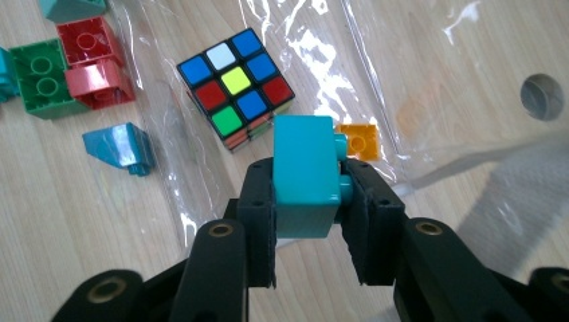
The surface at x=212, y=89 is 5.8 centimetres above the tabletop.
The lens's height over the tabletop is 23.8 centimetres.
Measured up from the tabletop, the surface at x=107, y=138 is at 3.2 centimetres.
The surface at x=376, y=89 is 0.0 centimetres above the tabletop.
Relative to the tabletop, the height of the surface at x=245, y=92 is 5.9 centimetres.
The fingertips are 12.8 centimetres off the tabletop.
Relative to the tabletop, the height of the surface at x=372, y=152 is 2.1 centimetres.
